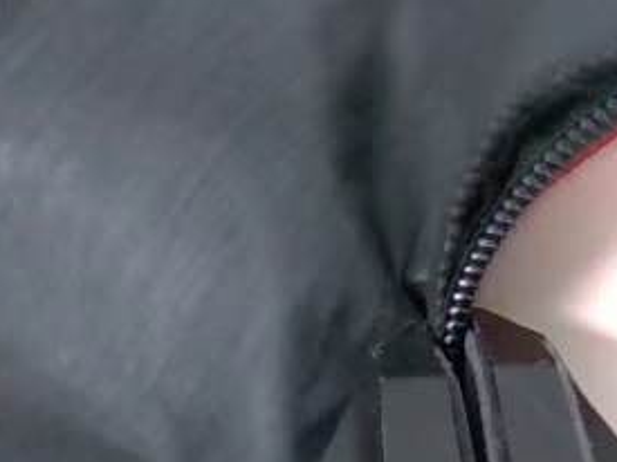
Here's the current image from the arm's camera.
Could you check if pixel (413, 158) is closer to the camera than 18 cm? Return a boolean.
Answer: true
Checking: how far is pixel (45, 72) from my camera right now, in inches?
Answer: It's about 4.9 in away.
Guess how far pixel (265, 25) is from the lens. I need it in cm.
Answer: It's about 11.3 cm away.
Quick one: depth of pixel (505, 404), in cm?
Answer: Estimated at 7.2 cm.
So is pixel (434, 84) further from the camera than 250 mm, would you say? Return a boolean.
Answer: false
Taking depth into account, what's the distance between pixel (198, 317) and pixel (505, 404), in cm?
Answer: Approximately 4.2 cm.
